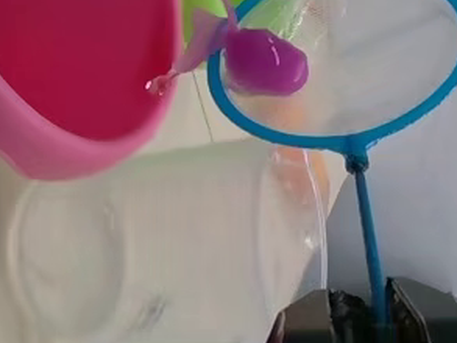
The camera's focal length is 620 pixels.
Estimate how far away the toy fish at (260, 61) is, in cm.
18.1
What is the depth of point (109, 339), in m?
0.244
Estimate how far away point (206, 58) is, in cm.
17.9
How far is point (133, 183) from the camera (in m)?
0.240
